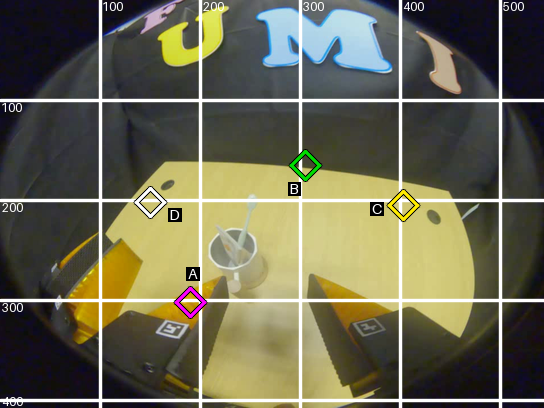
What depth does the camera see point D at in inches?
about 21.2 inches
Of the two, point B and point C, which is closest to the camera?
point C
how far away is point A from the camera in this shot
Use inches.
about 3.8 inches
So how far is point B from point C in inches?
about 13.9 inches
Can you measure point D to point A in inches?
about 23.0 inches
